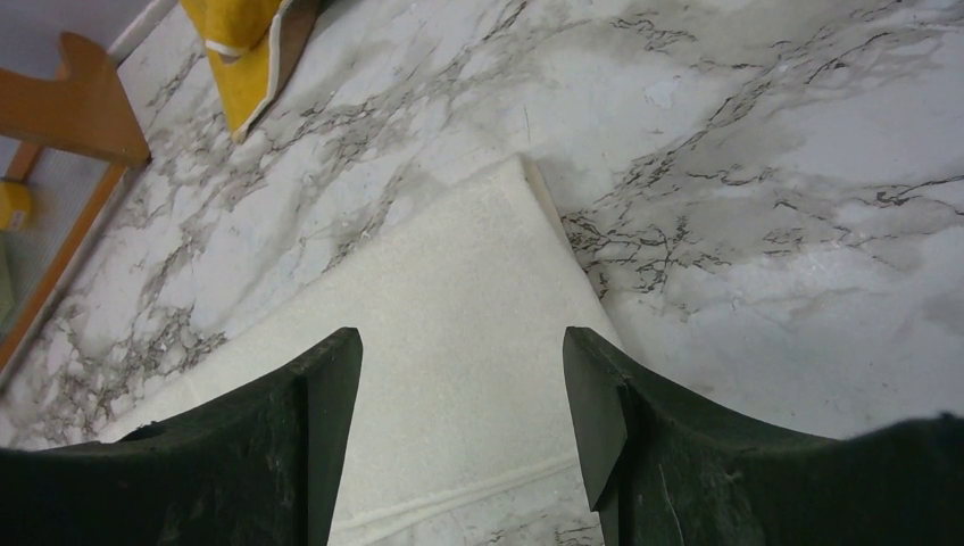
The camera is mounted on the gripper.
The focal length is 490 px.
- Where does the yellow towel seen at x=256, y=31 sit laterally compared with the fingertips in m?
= left by 0.159
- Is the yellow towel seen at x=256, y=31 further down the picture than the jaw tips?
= no
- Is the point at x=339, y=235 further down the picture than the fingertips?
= no
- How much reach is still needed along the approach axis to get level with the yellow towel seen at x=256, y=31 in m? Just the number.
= 0.291
